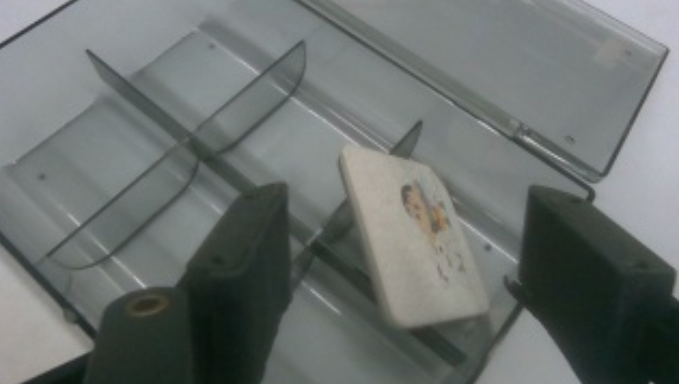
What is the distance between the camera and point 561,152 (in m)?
0.146

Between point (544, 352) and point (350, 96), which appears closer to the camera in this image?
point (544, 352)

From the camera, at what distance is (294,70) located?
195 mm

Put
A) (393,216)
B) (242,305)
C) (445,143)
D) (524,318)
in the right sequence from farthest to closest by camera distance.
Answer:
(445,143) > (524,318) > (393,216) > (242,305)

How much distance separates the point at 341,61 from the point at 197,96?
65 millimetres

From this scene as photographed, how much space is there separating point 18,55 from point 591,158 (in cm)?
22.4

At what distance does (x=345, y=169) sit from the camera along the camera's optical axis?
14.3 centimetres

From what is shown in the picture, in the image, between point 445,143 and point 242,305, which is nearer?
point 242,305

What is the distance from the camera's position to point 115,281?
173 millimetres

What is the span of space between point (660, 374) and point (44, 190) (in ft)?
0.670

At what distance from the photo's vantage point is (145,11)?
19.5 centimetres

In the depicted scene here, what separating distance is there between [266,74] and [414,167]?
0.067 meters

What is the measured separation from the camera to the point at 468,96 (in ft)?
0.509

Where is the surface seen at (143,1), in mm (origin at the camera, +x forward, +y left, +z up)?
(191, 79, 77)

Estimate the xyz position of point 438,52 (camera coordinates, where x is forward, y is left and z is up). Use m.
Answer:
(0.220, -0.048, 0.066)

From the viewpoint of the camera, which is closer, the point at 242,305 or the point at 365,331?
the point at 242,305

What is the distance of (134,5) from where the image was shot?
0.189 m

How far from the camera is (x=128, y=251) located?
0.580ft

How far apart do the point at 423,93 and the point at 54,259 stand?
14.5 centimetres

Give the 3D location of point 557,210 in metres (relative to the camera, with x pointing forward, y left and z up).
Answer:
(0.084, -0.040, -0.003)

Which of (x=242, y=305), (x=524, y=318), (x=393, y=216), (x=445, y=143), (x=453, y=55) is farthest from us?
(x=453, y=55)

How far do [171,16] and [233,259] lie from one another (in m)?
0.171

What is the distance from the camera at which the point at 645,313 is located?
66 mm
